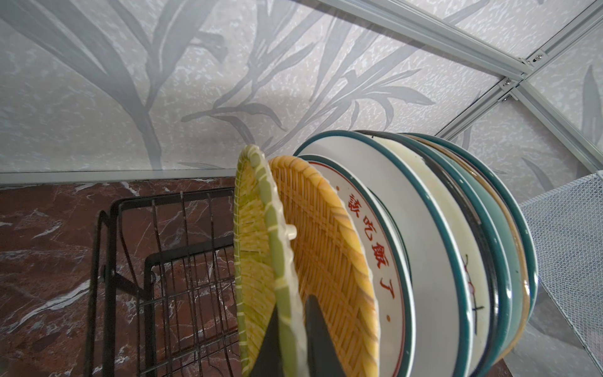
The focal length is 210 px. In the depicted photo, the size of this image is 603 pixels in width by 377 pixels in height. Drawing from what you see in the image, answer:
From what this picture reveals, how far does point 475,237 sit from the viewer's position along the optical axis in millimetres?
114

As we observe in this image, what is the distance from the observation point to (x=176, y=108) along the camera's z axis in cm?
37.0

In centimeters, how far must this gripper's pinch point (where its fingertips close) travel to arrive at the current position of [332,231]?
3.5

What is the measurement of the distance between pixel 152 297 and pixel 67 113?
298mm

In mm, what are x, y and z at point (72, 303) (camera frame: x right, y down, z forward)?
(-342, 163, 316)

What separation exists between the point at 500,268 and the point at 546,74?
685mm

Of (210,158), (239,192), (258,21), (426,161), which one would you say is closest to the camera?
(426,161)

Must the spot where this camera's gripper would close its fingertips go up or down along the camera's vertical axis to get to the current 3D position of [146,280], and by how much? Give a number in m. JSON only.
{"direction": "down", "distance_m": 0.086}

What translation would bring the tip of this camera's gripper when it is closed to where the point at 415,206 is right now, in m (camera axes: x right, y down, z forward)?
(0.061, -0.041, 0.017)

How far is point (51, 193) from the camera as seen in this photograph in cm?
36.9

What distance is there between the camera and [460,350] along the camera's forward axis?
0.101 metres

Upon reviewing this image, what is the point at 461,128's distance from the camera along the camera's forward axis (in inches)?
25.73

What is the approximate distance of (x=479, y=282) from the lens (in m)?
0.111

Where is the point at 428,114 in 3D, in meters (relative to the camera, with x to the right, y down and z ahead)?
(0.369, -0.198, 0.607)

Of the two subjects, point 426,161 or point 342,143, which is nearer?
point 426,161

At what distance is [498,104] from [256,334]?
2.573 ft

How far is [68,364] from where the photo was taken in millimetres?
288

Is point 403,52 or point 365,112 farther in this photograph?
point 365,112

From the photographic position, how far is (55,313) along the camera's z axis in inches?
12.01

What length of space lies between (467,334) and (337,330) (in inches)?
2.40

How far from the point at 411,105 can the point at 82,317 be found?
76.4 cm

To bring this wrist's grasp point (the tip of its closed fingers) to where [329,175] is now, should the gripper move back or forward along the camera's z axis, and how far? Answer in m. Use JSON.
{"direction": "forward", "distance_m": 0.066}

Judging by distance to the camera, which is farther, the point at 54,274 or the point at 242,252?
the point at 54,274

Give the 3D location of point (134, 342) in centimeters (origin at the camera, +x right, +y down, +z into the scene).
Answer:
(-25.3, 22.1, 32.0)

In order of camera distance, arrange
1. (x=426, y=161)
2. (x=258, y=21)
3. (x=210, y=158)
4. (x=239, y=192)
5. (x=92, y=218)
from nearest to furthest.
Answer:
(x=426, y=161) < (x=239, y=192) < (x=258, y=21) < (x=92, y=218) < (x=210, y=158)

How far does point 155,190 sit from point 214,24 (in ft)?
1.041

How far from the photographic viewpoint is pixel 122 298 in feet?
1.111
